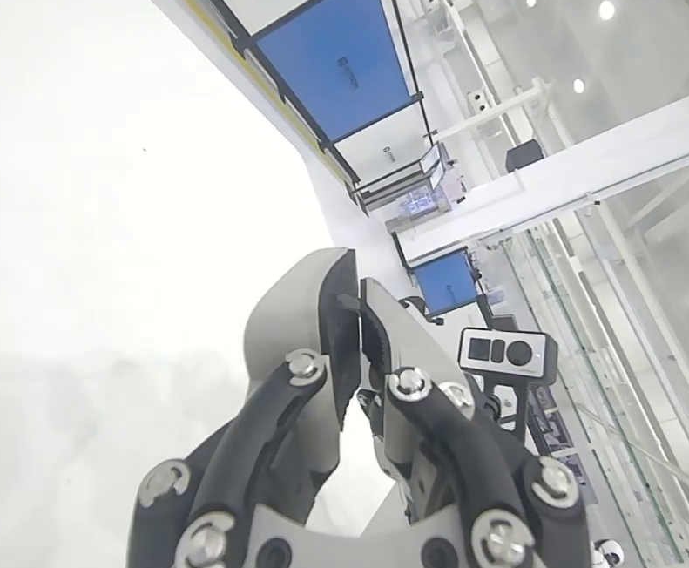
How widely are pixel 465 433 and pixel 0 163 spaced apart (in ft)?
0.828

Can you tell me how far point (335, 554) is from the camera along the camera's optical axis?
0.065m

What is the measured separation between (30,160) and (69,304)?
84mm

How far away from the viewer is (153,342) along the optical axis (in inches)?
10.02

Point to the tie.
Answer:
(356, 302)

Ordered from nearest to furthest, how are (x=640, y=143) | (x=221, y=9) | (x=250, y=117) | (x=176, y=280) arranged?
(x=176, y=280), (x=250, y=117), (x=221, y=9), (x=640, y=143)

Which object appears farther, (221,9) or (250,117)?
(221,9)

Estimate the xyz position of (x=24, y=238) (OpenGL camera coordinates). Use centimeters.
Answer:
(-16.2, 2.3, -20.2)

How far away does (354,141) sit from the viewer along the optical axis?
3.373m

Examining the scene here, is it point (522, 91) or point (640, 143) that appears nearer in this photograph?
point (640, 143)

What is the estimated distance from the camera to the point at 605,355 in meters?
4.925

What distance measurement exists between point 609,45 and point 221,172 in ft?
15.625

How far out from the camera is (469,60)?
507.5cm

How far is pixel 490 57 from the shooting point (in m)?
5.090

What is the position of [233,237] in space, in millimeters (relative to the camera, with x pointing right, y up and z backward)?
(-112, 47, -398)

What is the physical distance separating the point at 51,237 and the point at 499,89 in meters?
5.910

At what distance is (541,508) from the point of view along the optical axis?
0.067m

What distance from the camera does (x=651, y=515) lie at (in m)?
4.510
